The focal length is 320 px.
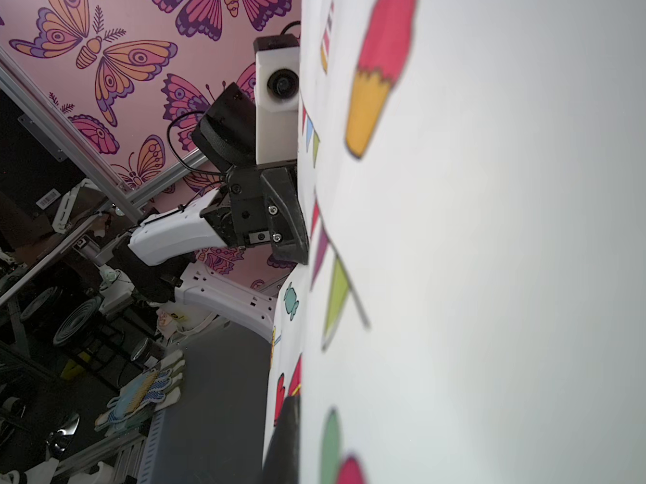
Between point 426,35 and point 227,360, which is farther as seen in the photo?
point 227,360

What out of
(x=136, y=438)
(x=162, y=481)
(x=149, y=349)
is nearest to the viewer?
(x=162, y=481)

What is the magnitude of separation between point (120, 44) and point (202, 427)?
2.393 ft

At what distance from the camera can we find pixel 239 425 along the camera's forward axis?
647 millimetres

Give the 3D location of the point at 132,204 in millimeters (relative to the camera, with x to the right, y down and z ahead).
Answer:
(-436, -82, 707)

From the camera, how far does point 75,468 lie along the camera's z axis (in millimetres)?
761

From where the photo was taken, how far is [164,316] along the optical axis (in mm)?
1008

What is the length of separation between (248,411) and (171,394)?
247mm

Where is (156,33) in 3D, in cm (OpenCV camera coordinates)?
(-31.2, -36.3, 57.0)

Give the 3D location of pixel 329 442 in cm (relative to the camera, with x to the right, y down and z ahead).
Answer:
(0.1, 4.2, 7.6)

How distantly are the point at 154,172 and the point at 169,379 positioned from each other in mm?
481

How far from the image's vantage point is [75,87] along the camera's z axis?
0.586 meters

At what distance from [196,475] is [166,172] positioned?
56.6cm

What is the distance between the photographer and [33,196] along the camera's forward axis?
27.46 inches

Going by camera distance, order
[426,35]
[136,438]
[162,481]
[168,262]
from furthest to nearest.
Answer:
[136,438], [162,481], [168,262], [426,35]

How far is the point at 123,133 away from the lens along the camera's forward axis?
644 millimetres

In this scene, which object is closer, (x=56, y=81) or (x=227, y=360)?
(x=56, y=81)

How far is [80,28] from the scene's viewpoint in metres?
0.543

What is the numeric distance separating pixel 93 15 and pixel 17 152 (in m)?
0.354

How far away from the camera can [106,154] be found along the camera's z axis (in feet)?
2.158

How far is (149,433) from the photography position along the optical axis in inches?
29.12
